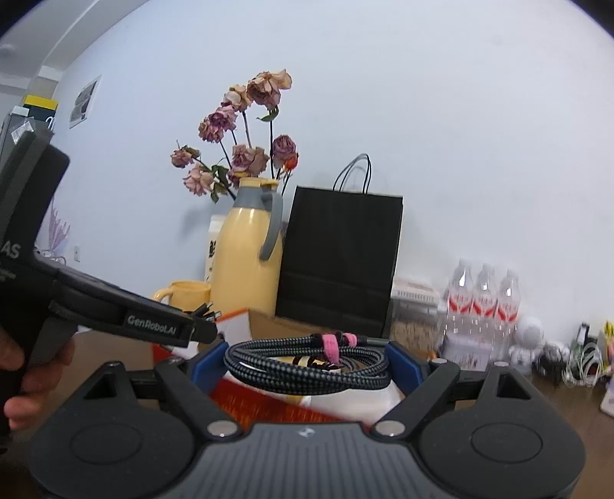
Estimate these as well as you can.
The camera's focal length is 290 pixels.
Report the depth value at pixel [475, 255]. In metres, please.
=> 0.60 metres
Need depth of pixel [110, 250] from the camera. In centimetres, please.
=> 108 centimetres
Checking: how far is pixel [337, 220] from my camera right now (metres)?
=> 0.61 metres
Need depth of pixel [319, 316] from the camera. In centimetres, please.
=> 62 centimetres
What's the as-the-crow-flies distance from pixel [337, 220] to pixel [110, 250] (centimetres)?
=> 108 centimetres
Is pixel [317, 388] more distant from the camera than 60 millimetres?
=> Yes
